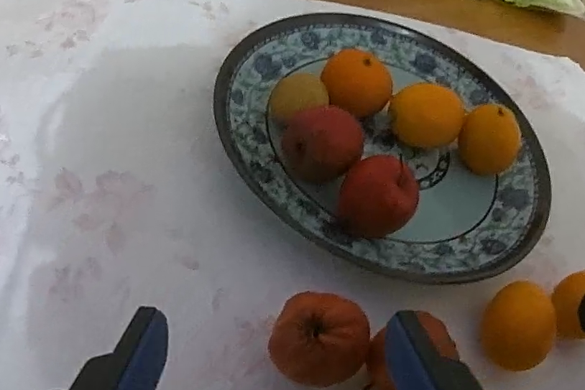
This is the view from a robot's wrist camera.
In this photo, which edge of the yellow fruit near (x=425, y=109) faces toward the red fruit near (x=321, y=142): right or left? left
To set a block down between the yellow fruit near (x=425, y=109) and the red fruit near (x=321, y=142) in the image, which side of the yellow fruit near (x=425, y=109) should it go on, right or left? left
